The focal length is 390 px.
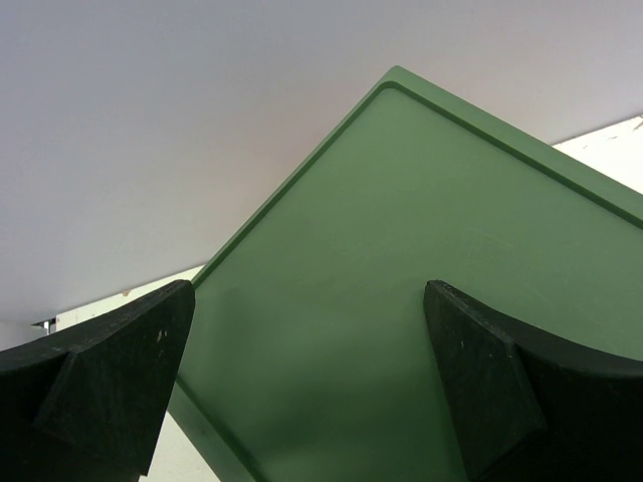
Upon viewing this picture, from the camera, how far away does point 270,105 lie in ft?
0.819

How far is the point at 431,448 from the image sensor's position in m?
0.128

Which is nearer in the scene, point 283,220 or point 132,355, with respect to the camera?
point 132,355

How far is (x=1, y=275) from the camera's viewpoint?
34.9cm

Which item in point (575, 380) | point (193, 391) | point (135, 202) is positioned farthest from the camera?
point (135, 202)

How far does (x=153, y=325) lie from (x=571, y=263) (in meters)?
0.139

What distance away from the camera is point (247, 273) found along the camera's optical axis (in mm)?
164

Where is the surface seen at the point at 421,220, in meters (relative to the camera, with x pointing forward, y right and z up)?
(0.154, 0.038, 0.010)

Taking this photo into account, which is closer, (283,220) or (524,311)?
(524,311)

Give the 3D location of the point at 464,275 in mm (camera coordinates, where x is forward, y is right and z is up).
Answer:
(144, 51, -11)

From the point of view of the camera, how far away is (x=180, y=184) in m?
0.297

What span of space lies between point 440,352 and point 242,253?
89 millimetres

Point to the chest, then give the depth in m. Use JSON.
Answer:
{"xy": [402, 281], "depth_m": 0.148}

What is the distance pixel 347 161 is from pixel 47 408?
0.441 feet

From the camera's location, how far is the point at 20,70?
0.188m

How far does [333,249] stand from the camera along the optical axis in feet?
0.519

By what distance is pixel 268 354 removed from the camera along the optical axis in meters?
0.150
